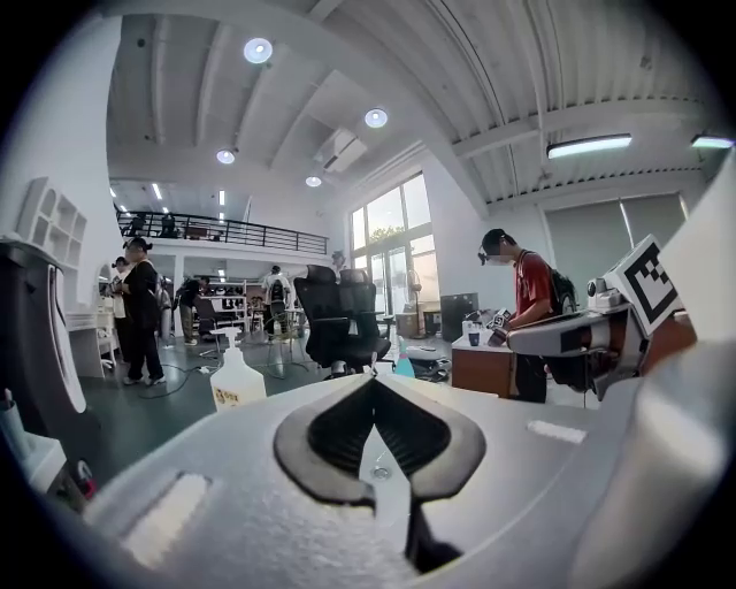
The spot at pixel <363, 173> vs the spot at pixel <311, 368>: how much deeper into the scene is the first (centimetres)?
In this image, the spot at pixel <363, 173> is behind the spot at pixel <311, 368> by roughly 294 cm.
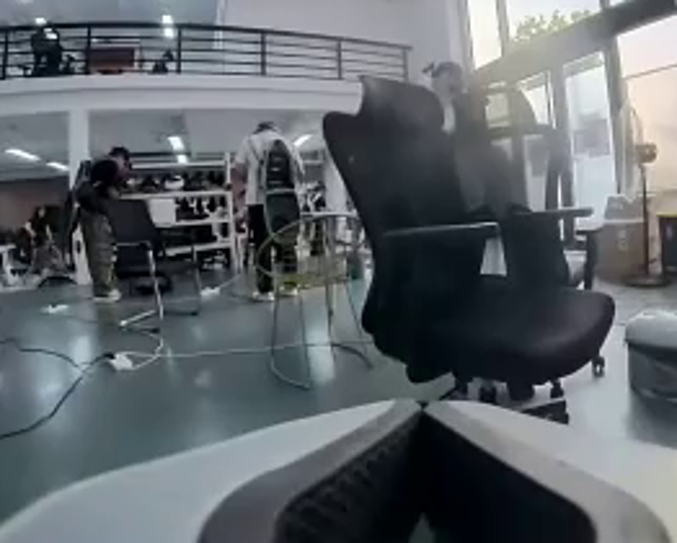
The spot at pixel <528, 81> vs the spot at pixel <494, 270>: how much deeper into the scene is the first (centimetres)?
In this image, the spot at pixel <528, 81> is behind the spot at pixel <494, 270> by roughly 280 cm.
